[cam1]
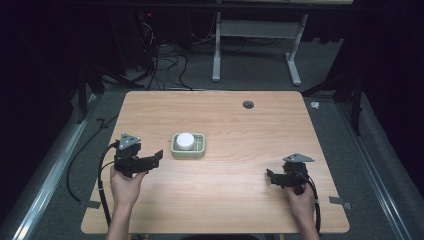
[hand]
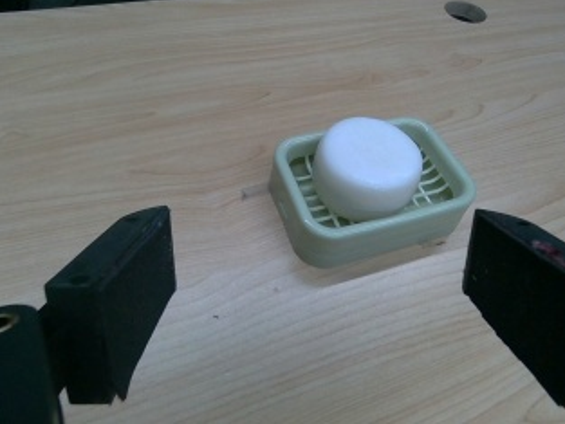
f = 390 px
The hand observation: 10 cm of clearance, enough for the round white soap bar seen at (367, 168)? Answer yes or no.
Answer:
Yes
